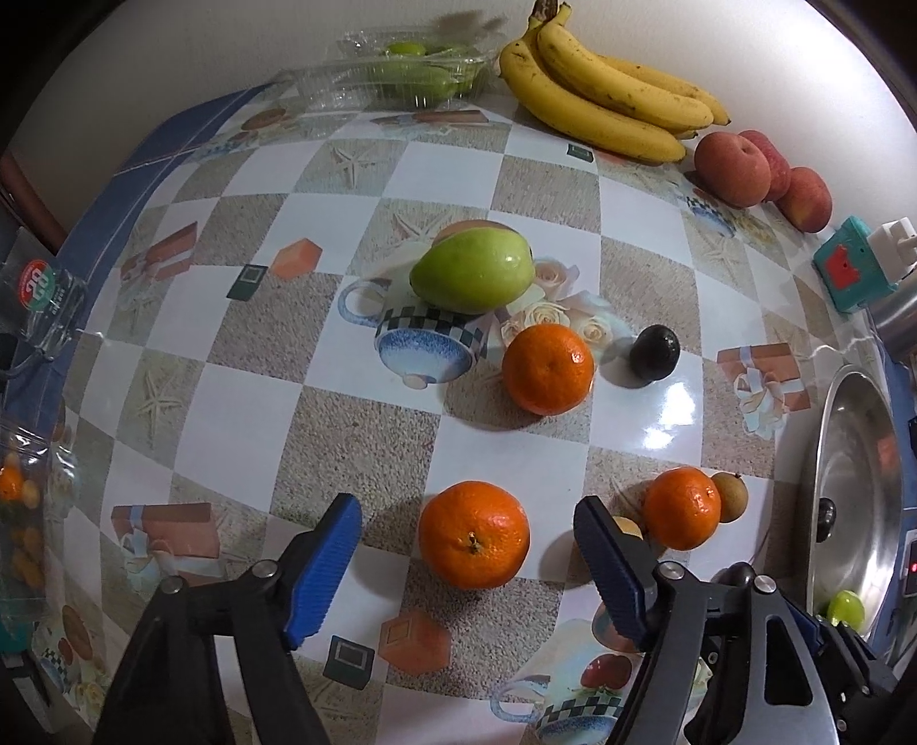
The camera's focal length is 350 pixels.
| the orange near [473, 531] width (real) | 1.5 inches. |
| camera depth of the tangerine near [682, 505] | 4.6 inches. |
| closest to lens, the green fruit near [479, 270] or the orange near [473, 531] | The orange. |
